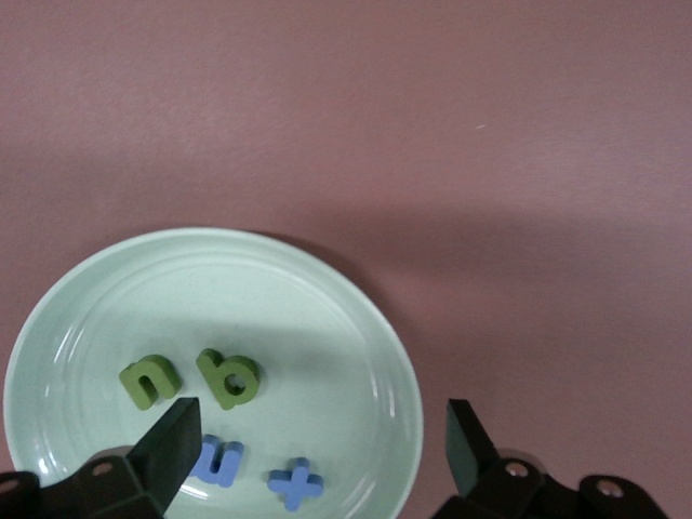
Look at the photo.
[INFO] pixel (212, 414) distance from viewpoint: 8.8 inches.
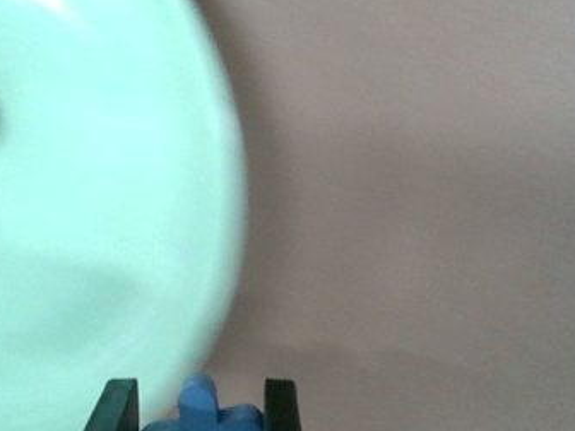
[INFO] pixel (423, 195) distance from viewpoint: 7.7 inches.
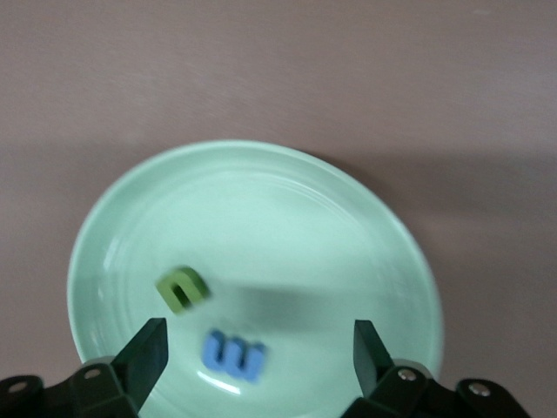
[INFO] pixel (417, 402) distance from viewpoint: 3.7 inches.
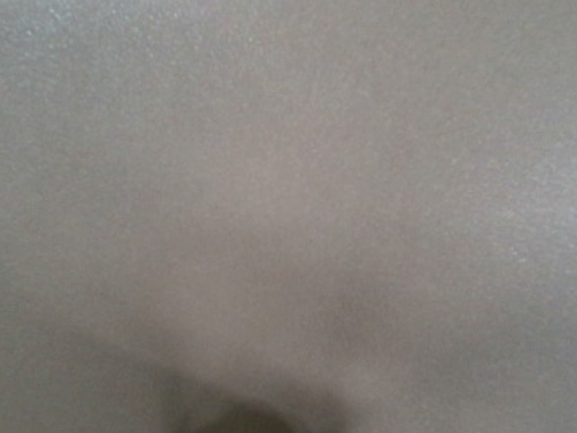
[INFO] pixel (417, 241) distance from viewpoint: 5.7 inches.
